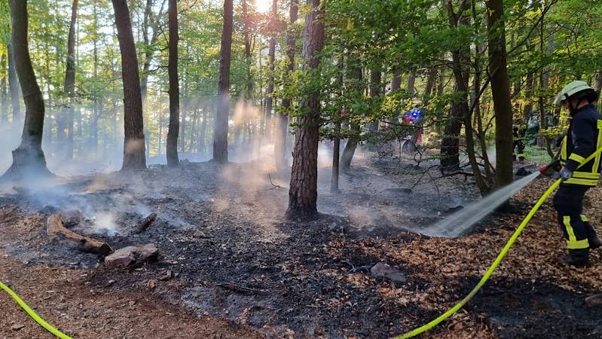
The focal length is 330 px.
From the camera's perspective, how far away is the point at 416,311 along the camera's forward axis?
330cm

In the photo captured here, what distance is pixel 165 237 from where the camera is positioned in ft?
17.0

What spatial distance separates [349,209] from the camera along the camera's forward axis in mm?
7520

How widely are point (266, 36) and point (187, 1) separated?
16.1ft

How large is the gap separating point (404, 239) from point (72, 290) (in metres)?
4.37

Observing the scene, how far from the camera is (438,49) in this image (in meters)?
3.87

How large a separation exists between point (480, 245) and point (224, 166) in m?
10.1

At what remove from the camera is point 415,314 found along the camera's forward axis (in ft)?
10.7

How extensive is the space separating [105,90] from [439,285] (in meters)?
27.5

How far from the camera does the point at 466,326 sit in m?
3.02

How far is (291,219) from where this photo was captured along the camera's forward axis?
6.25 m

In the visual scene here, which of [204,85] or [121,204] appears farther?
[204,85]

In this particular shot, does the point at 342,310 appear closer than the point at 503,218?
Yes

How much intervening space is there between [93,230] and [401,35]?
536 cm

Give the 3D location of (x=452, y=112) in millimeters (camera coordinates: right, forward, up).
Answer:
(4086, 8945, 1535)

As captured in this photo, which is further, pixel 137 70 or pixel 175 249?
pixel 137 70

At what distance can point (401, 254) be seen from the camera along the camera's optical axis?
4.64 metres

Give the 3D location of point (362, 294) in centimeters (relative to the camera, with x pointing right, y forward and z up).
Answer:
(67, 361, -137)

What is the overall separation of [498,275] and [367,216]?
2.88 m

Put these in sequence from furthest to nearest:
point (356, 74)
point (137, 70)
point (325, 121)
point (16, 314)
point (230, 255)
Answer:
point (137, 70)
point (356, 74)
point (325, 121)
point (230, 255)
point (16, 314)

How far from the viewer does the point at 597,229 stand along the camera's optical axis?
516 cm

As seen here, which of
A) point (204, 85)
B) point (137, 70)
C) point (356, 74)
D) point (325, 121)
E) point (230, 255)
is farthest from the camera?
point (204, 85)

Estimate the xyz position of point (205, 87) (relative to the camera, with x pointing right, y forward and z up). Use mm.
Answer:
(-6205, 21500, 5350)
